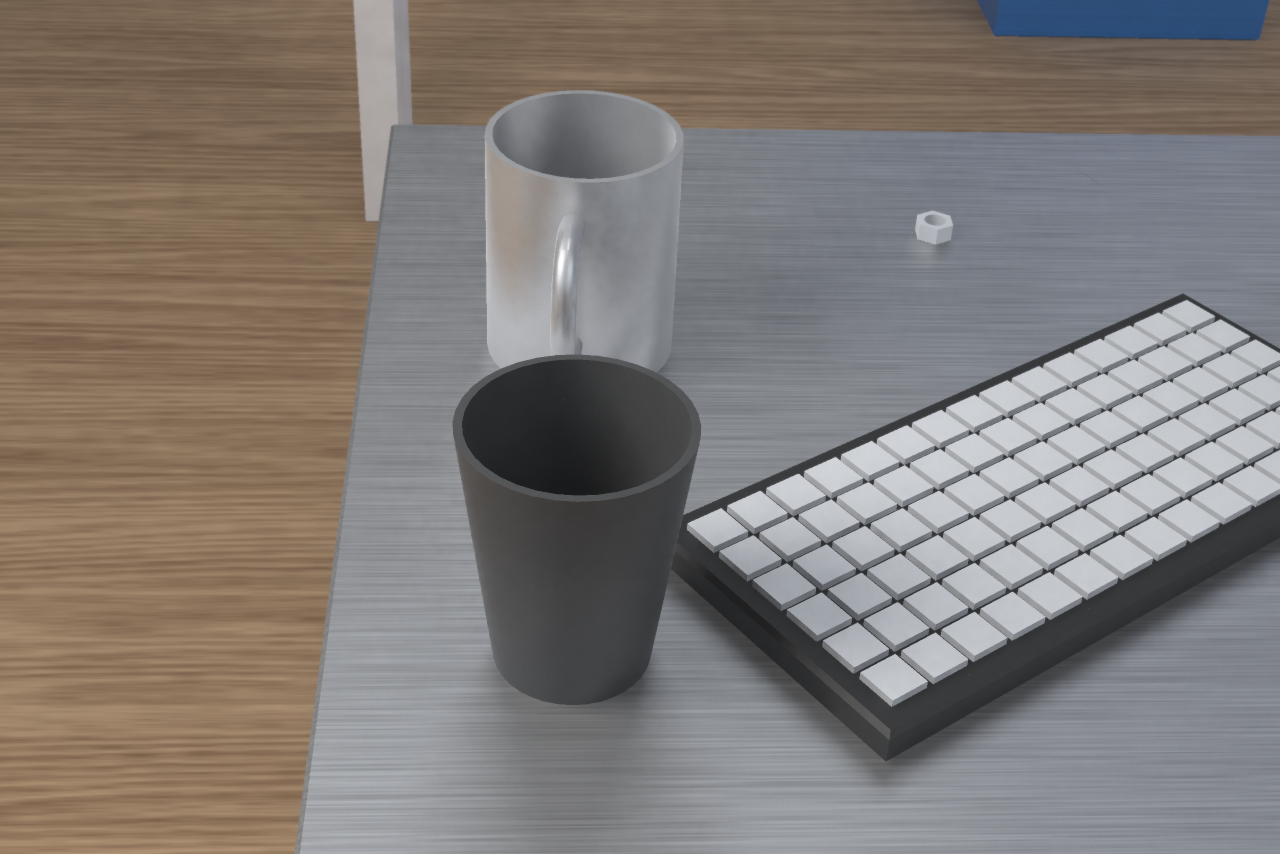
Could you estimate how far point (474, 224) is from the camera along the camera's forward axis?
878 millimetres

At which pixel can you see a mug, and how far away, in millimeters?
(582, 228), 710 millimeters

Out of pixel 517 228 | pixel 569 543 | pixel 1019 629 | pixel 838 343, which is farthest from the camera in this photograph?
pixel 838 343

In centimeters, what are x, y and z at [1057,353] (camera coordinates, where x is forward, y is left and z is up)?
(78.2, -17.9, 3.1)

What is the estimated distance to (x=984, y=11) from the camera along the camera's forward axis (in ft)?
8.827

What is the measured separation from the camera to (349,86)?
2430mm

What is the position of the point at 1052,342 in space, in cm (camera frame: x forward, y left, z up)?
(81.4, -18.4, 3.8)

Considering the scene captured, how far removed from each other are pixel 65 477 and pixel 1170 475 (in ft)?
4.177

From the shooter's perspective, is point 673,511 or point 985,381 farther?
point 985,381

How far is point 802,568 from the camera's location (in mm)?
657

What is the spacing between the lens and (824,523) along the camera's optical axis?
67.8 centimetres

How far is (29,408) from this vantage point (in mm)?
1824

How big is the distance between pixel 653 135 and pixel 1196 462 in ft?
0.845

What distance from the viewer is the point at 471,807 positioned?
58.2cm

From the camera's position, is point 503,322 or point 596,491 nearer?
point 596,491

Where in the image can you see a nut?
(934, 227)

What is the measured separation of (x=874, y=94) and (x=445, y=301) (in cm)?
174.5

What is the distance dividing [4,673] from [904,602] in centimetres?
108.6

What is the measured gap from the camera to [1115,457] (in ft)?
2.356
